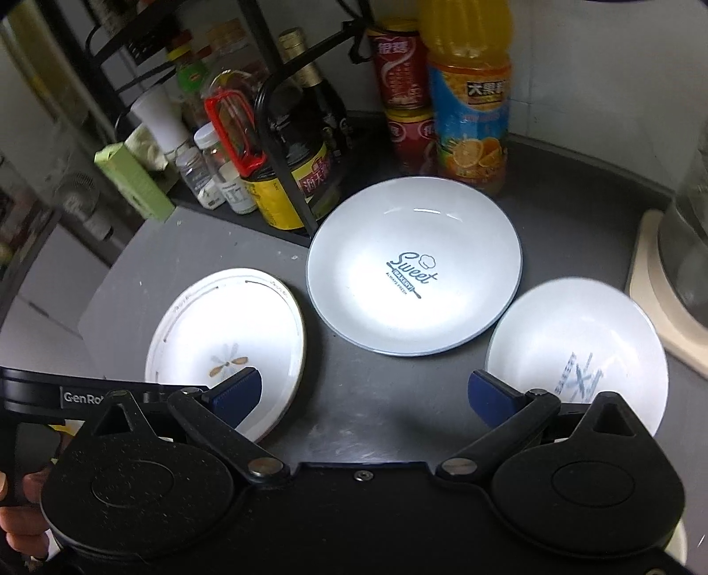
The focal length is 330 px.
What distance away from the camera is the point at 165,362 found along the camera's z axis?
1.081 feet

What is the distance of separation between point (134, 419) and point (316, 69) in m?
0.366

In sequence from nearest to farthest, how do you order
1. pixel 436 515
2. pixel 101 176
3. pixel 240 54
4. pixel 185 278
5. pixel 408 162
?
1. pixel 436 515
2. pixel 240 54
3. pixel 408 162
4. pixel 185 278
5. pixel 101 176

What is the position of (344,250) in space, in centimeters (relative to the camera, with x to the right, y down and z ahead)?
(-2.0, -4.6, 34.7)

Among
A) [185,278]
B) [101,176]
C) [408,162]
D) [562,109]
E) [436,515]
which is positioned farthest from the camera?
[101,176]

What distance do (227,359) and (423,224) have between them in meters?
0.257

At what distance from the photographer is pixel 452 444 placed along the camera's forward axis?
24.9 centimetres

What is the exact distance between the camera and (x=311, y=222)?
329 mm

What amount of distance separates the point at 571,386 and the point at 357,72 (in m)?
0.420

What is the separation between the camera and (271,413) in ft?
0.883

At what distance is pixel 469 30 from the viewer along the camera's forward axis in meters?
0.190

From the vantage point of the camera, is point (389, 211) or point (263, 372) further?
point (389, 211)

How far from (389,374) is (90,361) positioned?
0.499 meters

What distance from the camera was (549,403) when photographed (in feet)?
0.258

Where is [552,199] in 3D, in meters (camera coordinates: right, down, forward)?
(0.228, -0.113, 0.337)

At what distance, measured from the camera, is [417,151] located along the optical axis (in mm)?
360

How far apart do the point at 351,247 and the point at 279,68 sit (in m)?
0.197

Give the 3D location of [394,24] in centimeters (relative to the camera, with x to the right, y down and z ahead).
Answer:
(3.1, -26.1, 24.1)

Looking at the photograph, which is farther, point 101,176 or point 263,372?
point 101,176

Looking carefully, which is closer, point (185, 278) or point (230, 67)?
point (230, 67)

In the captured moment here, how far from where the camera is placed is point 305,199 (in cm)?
30.6

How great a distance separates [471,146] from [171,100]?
41.2 cm

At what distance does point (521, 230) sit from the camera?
0.330 m
